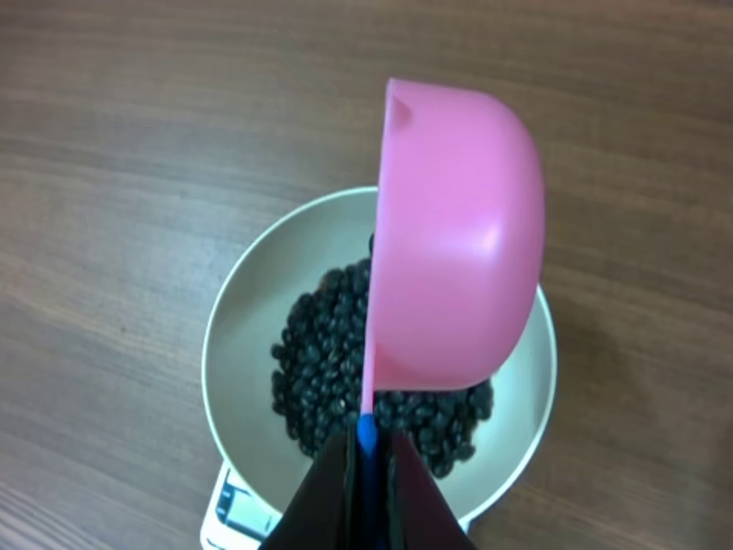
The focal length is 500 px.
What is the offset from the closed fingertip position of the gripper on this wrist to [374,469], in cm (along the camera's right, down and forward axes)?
(0.1, -0.2, -1.2)

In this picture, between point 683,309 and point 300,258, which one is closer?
point 300,258

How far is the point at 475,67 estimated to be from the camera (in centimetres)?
38.6

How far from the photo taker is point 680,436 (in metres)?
0.284

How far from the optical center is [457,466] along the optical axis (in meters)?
0.258

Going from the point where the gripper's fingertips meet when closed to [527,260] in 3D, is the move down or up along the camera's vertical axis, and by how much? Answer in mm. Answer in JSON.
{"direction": "up", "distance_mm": 37}

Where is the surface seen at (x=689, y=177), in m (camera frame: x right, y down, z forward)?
(0.217, -0.065, 0.328)

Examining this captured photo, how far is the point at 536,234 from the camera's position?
93mm

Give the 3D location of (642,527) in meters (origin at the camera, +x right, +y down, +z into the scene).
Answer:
(0.155, 0.142, 0.275)

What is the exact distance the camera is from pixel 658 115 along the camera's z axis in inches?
13.58

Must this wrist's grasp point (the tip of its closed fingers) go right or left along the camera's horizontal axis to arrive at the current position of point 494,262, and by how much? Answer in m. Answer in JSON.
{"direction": "right", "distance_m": 0.022}

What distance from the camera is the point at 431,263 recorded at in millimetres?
86

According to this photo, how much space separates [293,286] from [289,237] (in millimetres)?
39

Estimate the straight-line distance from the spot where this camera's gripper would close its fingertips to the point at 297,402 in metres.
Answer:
0.195

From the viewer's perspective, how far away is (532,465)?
11.63 inches

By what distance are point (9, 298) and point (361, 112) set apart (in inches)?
12.88

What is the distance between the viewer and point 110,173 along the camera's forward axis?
1.402ft

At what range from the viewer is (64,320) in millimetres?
392

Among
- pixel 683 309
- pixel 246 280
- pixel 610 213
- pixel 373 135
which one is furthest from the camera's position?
pixel 373 135

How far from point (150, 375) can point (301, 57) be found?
28.6cm

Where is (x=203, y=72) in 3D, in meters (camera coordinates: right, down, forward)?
(-0.145, -0.181, 0.441)

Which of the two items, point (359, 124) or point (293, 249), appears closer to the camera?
point (293, 249)

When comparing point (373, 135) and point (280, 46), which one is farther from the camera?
point (280, 46)

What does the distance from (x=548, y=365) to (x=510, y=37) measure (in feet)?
0.943

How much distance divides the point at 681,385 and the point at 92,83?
540mm

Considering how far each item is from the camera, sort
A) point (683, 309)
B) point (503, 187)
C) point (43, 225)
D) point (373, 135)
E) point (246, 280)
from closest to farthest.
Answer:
point (503, 187)
point (246, 280)
point (683, 309)
point (373, 135)
point (43, 225)

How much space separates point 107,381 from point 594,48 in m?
0.443
